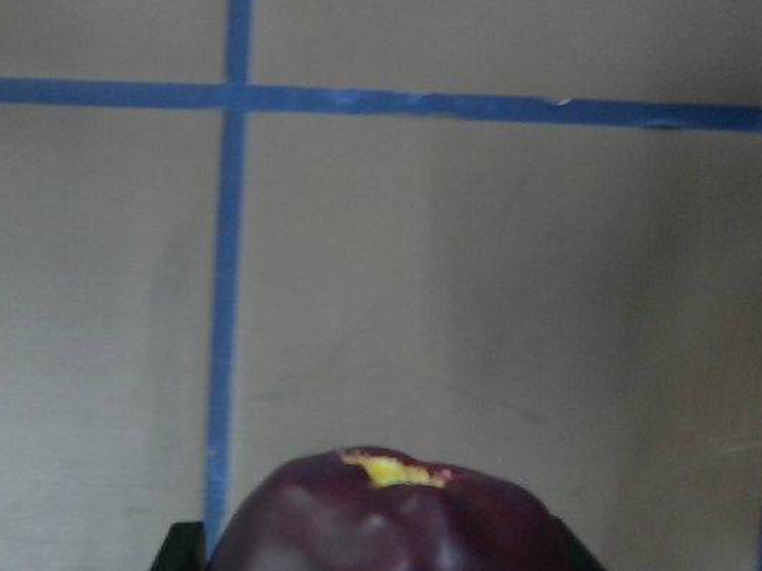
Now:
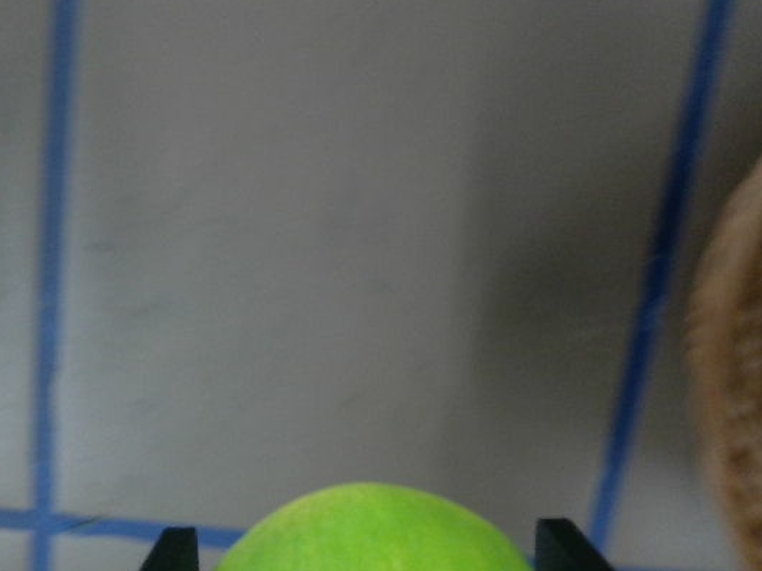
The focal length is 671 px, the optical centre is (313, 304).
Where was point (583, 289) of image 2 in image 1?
[724, 409]
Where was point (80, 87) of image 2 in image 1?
[247, 248]
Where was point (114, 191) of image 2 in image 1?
[279, 341]
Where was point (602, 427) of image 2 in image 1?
[749, 540]
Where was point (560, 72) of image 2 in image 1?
[689, 214]
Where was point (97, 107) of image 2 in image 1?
[263, 266]
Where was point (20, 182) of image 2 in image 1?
[190, 338]
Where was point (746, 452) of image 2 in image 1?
out of view
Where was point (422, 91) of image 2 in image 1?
[564, 237]
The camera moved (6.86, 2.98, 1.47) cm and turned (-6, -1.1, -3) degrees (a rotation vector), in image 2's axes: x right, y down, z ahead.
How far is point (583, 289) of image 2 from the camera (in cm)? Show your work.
Same point in image 1: (724, 409)
Lens distortion: small
With the camera's turn undone = (724, 409) rotated by (6, 1.1, 3) degrees = (732, 360)
Shift in x = 732 − 583 = 149 px
Pixels from centre = 732 − 313 = 419 px
Depth = (focal length × move right − pixels from centre × move ahead) ÷ shift = (671 × 6.86 − 419 × 1.47) ÷ 149 = (4603.06 − 615.93) ÷ 149 = 3987.13 ÷ 149 = 26.8 cm
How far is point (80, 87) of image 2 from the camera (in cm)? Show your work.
Same point in image 1: (247, 248)
Lens distortion: small
With the camera's turn undone = (247, 248) rotated by (6, 1.1, 3) degrees = (264, 173)
Shift in x = 264 − 80 = 184 px
Pixels from centre = 264 − 313 = -49 px
Depth = (focal length × move right − pixels from centre × move ahead) ÷ shift = (671 × 6.86 − (-49) × 1.47) ÷ 184 = (4603.06 − (-72.03)) ÷ 184 = 4675.09 ÷ 184 = 25.4 cm
